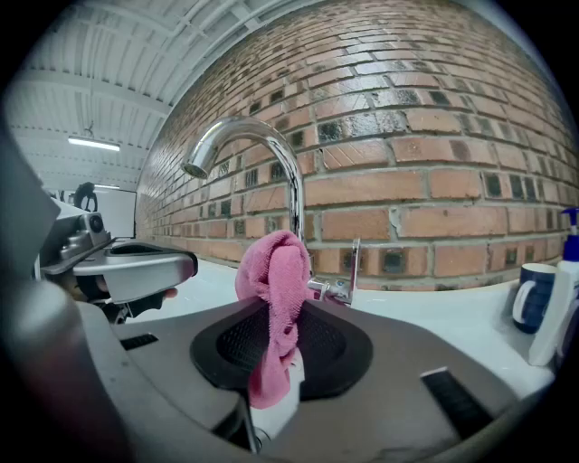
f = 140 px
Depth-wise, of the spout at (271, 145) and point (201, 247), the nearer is the spout at (271, 145).
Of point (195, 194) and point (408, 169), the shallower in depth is point (408, 169).
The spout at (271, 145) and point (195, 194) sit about 19 inches from each other.
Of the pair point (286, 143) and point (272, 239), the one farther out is point (286, 143).
